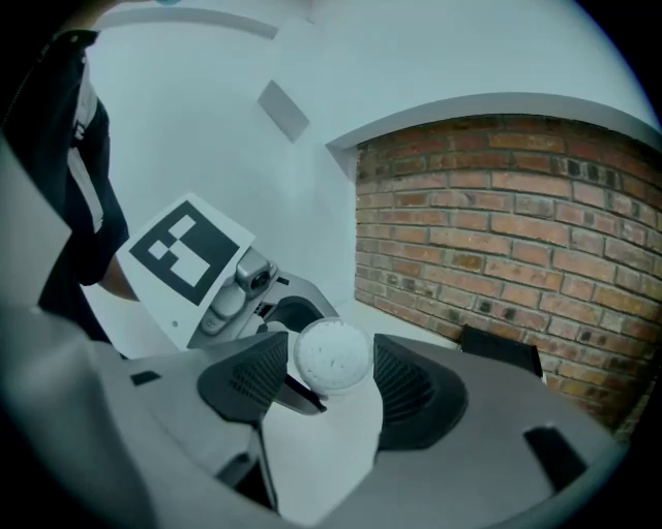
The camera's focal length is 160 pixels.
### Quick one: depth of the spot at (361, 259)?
Approximately 66.6 cm.

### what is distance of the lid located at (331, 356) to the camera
11.0 cm.

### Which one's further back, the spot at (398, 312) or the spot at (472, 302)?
The farther one is the spot at (398, 312).

